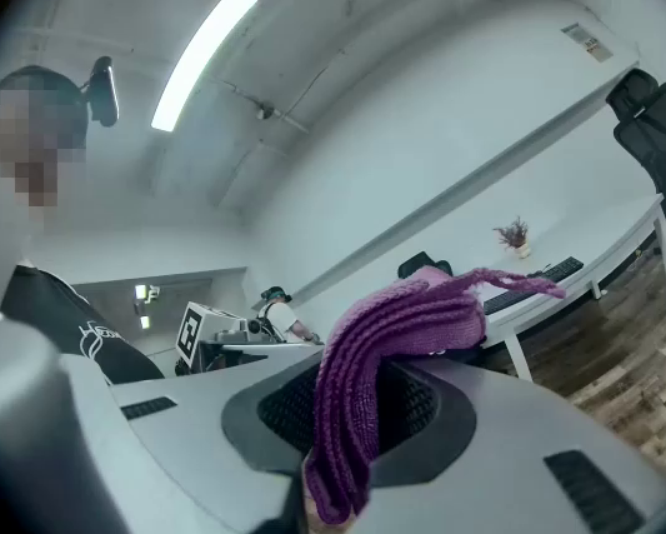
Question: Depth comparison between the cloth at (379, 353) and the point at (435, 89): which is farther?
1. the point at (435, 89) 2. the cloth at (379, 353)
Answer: 1

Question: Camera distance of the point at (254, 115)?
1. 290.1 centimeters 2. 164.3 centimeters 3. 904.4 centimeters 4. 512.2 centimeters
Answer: 2

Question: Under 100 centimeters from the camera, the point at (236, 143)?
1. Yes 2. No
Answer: 2

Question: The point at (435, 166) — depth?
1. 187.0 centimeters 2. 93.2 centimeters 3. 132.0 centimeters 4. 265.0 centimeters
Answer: 3

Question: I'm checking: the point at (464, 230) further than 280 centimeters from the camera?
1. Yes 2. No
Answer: 2

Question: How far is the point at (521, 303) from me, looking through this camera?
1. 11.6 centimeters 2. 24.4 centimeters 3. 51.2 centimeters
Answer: 3

